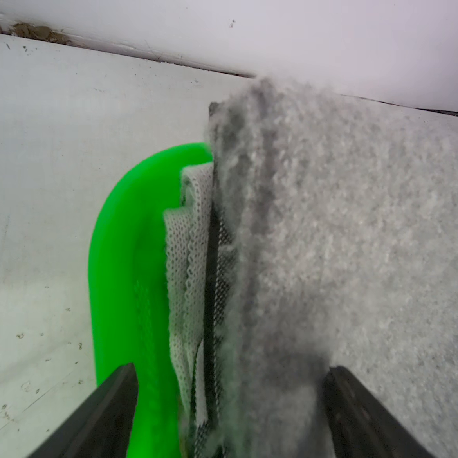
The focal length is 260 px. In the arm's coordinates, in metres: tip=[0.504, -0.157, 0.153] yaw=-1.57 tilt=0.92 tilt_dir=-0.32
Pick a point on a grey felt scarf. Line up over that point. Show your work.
Grey felt scarf: at (383, 217)
Spot straight below the gripper: (177, 362)
Error right in the image ≈ 0.047 m
Error up in the image ≈ 0.053 m
Image right, in the arm's axes = (cos(yaw), sin(yaw)) = (cos(-1.57), sin(-1.57)) = (0.001, -1.000)
Image up, in the arm's axes = (-sin(yaw), cos(yaw)) = (1.000, 0.001)
Move = error right × image right + error up × image up = 0.047 × (0.001, -1.000) + 0.053 × (1.000, 0.001) = (0.053, -0.047) m
New position = tip + move = (0.504, -0.157) + (0.053, -0.047) = (0.557, -0.204) m
Length of the move = √(0.053² + (-0.047)²) = 0.071 m
Lined up before moving (within 0.02 m)? 0.071 ≥ 0.02, so no
